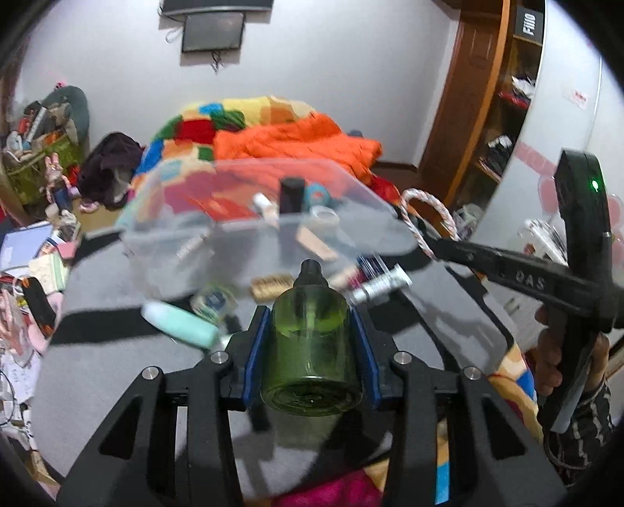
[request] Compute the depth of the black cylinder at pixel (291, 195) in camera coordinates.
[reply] The black cylinder at pixel (291, 195) lies at roughly 21.5 cm from the camera.
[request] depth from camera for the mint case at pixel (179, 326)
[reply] The z-distance from the camera to the mint case at pixel (179, 326) is 16.5 cm.
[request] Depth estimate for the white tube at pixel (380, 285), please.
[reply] In this image, the depth of the white tube at pixel (380, 285) is roughly 23.4 cm.
